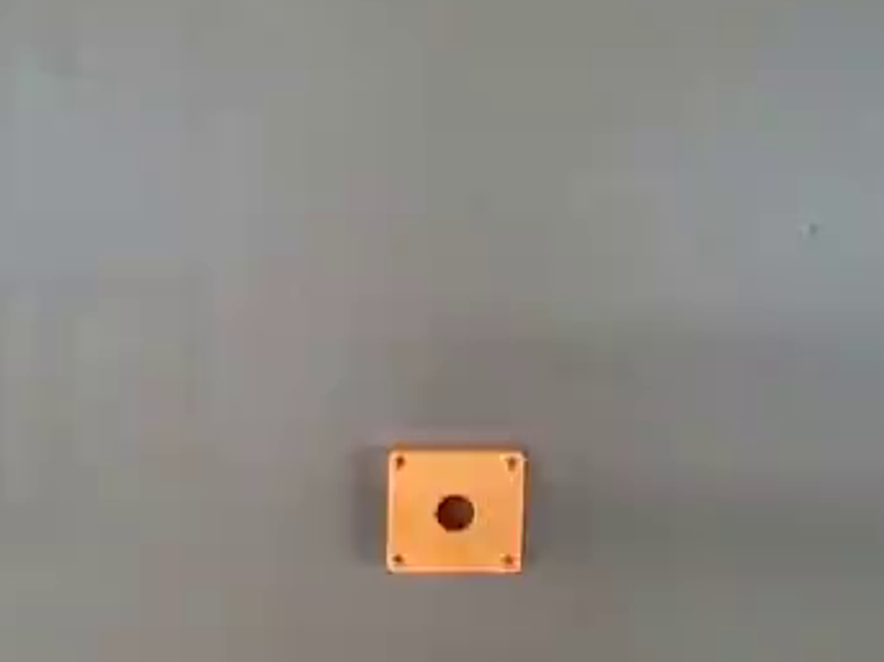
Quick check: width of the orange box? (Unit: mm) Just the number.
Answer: 79
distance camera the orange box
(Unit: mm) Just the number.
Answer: 582
